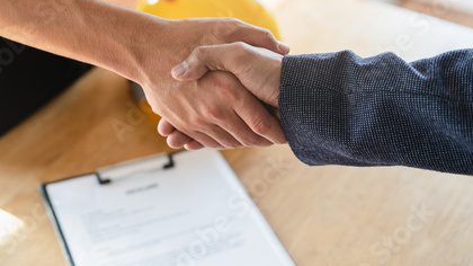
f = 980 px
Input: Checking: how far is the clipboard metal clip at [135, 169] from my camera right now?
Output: ~132 cm
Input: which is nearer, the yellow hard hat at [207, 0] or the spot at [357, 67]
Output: The spot at [357, 67]
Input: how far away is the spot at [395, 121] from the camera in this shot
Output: ~115 cm
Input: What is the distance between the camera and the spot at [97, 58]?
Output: ~126 cm
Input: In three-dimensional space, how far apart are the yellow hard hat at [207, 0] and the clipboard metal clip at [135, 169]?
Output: ~26 cm
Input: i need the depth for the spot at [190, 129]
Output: ~131 cm
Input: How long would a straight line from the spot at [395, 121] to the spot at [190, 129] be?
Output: ~29 cm
